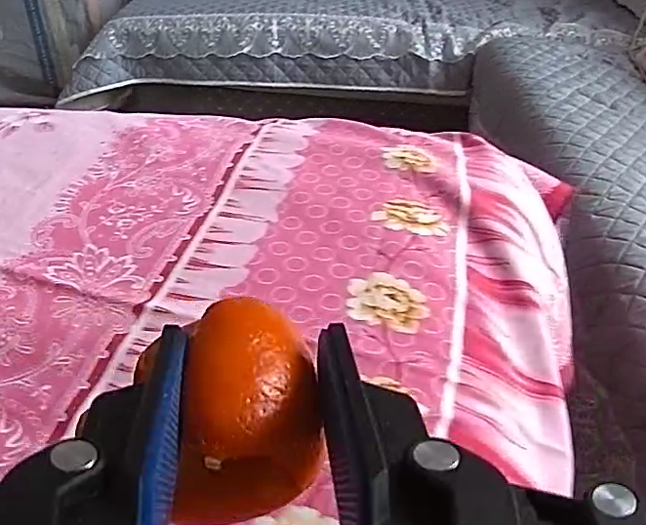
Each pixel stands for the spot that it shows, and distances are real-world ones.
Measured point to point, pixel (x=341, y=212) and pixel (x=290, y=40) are 40.3 in apart.
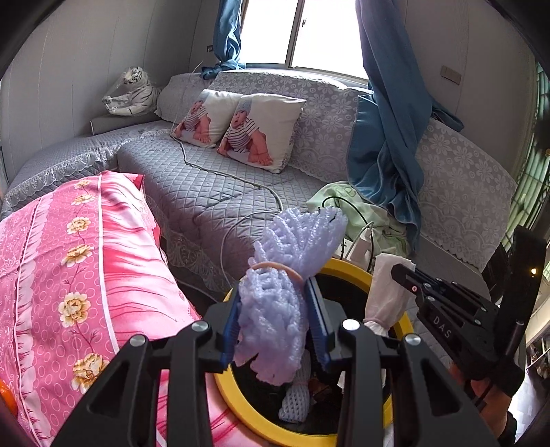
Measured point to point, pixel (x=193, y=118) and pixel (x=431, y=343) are 55.8 in apart.
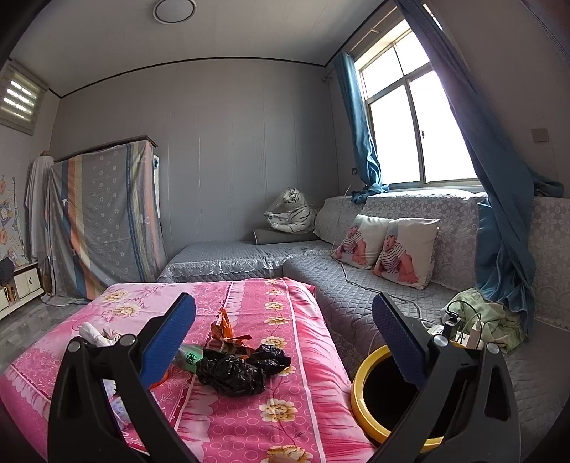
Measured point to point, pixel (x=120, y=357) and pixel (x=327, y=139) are 121.2 in apart.
